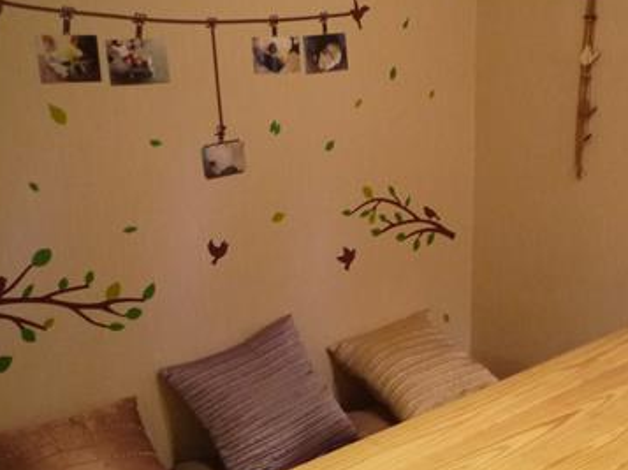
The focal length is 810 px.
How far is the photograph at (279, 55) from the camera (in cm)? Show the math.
Edge pixels: (251, 55), (300, 55)
Real span ≈ 13.8 cm
Span in the image = 300 - 251 = 49 px
Depth = focal length · real span / span in the image = 810 · 13.8 / 49 = 228.1 cm
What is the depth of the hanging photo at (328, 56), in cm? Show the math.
Edge pixels: (303, 53), (347, 53)
Real span ≈ 13.1 cm
Span in the image = 347 - 303 = 44 px
Depth = focal length · real span / span in the image = 810 · 13.1 / 44 = 241.2 cm
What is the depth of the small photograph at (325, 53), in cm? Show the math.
Edge pixels: (303, 53), (347, 53)
Real span ≈ 13.1 cm
Span in the image = 347 - 303 = 44 px
Depth = focal length · real span / span in the image = 810 · 13.1 / 44 = 241.2 cm
